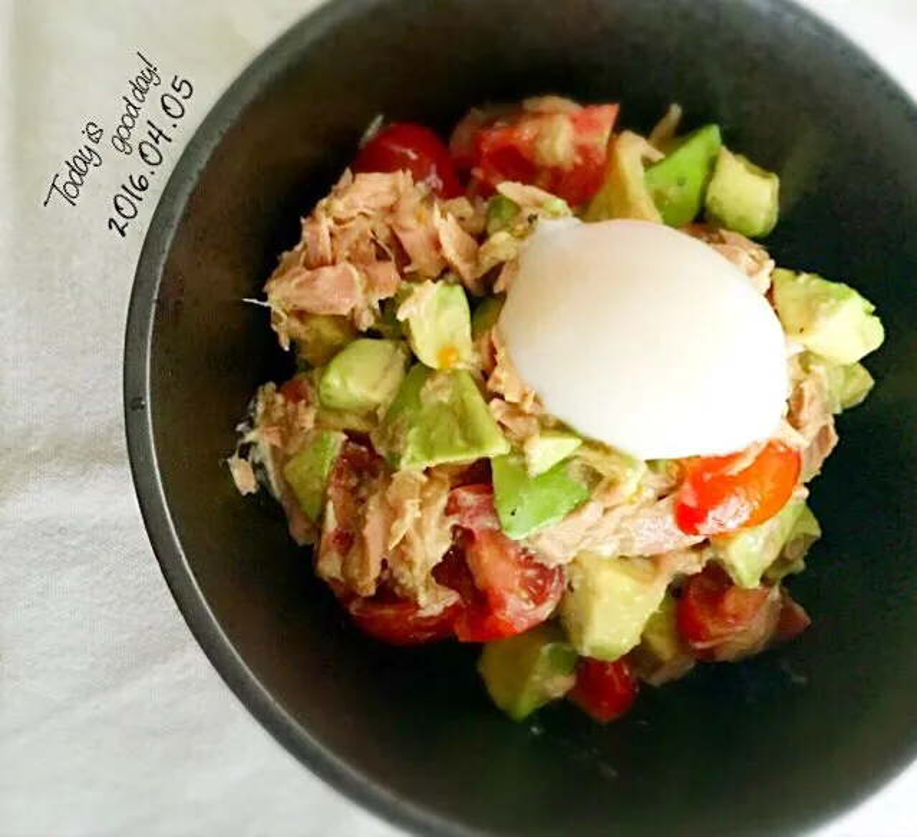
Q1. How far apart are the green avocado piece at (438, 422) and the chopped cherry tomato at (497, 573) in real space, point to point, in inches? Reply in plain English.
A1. 1.3 inches

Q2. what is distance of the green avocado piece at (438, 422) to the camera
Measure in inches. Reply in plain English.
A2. I'd estimate 12.3 inches.

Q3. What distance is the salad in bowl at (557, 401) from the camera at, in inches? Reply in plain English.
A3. It's roughly 12.3 inches from the lens.

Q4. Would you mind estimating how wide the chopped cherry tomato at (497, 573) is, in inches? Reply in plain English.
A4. The chopped cherry tomato at (497, 573): about 0.8 inches.

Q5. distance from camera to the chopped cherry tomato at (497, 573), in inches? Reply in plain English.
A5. Estimated at 12.7 inches.

